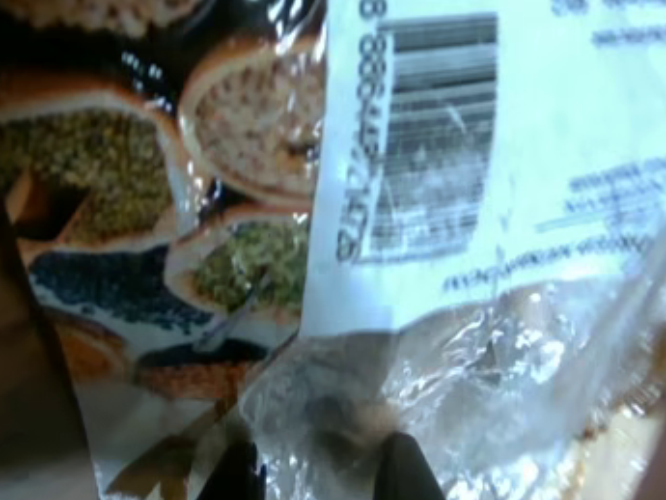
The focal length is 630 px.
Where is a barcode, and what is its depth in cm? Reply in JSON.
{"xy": [444, 47], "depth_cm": 7.1}
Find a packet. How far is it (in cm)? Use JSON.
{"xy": [145, 8], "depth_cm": 5.9}
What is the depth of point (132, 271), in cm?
7.2
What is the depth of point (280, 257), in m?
0.078
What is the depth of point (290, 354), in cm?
8.7
